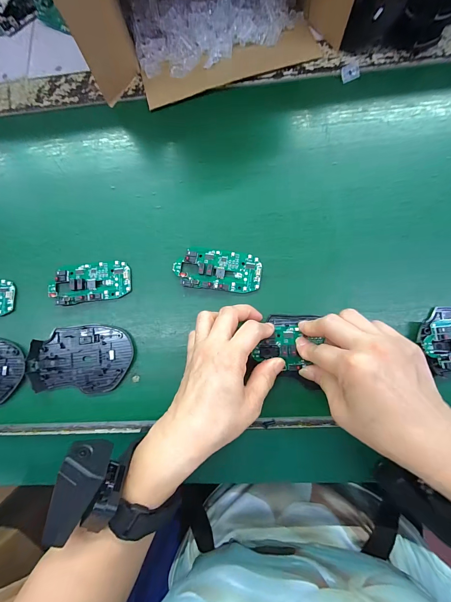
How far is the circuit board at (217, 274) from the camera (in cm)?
30.1
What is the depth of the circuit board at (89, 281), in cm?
31.0
